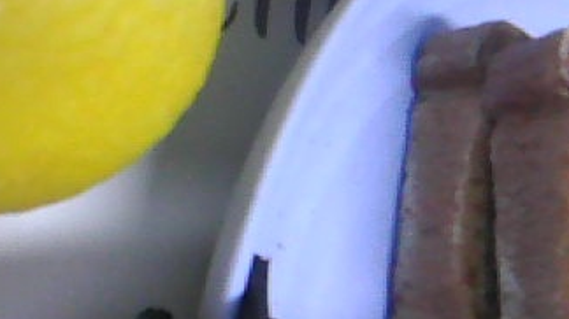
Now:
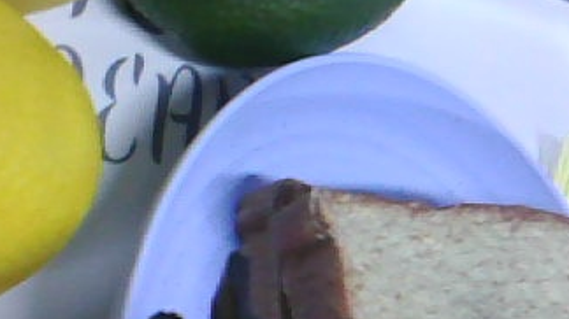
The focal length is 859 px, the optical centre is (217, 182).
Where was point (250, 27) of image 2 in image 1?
out of view
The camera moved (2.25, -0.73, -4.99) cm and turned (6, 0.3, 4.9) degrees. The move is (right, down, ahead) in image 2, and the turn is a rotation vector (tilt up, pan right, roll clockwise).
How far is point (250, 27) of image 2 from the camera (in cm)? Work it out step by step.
Same point in image 1: out of view, so can't triangulate
Depth ≈ 21.3 cm
